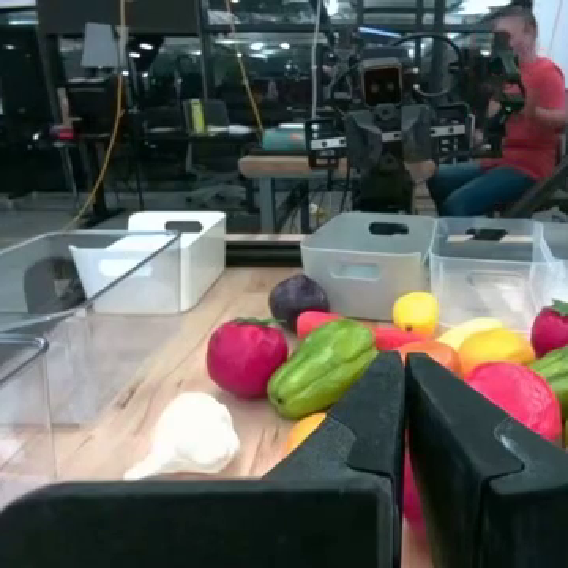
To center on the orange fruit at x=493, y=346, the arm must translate right.
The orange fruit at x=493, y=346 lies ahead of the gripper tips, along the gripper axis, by 11.2in.
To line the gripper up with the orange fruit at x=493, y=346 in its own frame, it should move 4.0in right and 5.2in down.
